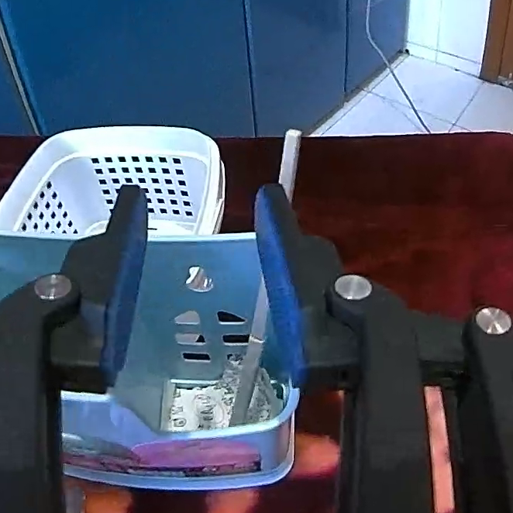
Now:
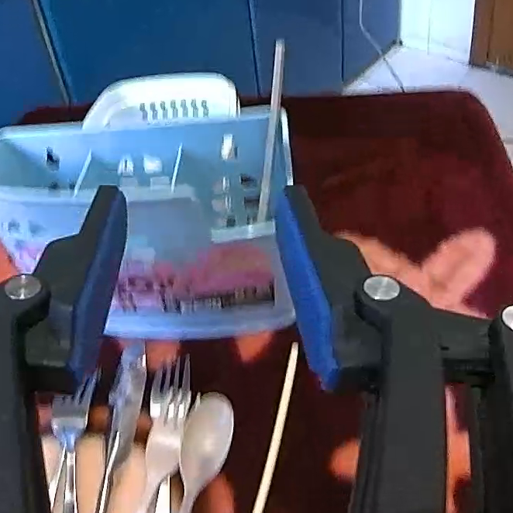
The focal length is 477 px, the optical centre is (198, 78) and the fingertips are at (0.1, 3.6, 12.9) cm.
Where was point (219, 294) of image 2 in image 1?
[183, 468]
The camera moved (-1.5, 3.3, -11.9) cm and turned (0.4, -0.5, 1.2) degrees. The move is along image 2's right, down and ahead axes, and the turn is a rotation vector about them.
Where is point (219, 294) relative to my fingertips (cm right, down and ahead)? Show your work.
In image 1: (183, 468)
Lens distortion: too large to triangulate
Estimated depth: about 27.2 cm
Right of the camera: about 1.3 cm
Down from the camera: about 13.3 cm
From the fingertips = (right, down, depth) - fingertips = (1.3, 13.3, 27.2) - (0.1, 3.6, 12.9) = (1.2, 9.7, 14.3) cm
Would closing now pinch that exact spot? no
